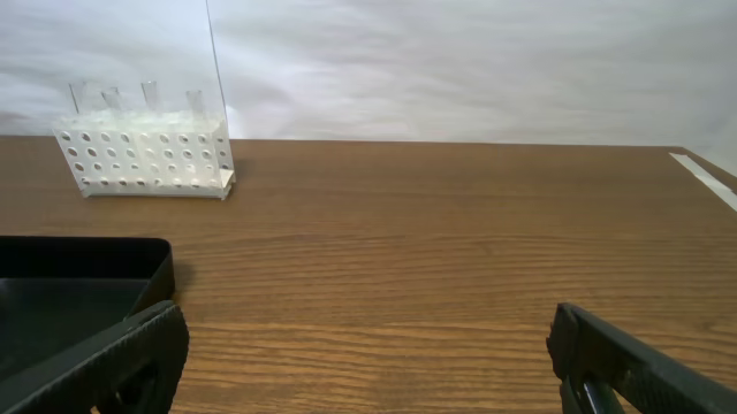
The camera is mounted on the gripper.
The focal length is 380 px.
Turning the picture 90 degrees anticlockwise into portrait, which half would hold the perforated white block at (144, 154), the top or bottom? bottom
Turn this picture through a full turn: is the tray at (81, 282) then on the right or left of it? left
